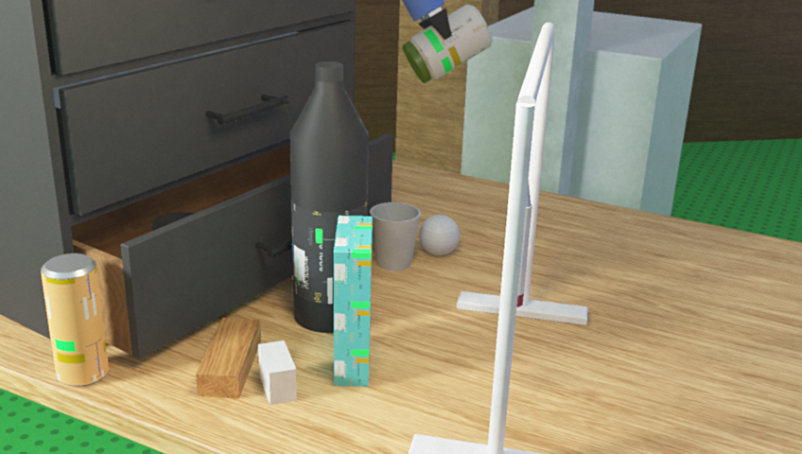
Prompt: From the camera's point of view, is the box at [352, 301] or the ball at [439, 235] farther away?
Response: the ball

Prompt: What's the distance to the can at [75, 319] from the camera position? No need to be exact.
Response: 91 cm

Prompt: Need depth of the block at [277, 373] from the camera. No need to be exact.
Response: 92 cm

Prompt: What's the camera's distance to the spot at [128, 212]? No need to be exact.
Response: 115 cm

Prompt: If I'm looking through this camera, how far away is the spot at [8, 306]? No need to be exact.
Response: 106 cm

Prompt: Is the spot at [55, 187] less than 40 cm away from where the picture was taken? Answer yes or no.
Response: no

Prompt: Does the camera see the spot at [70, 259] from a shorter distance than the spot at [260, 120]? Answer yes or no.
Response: yes

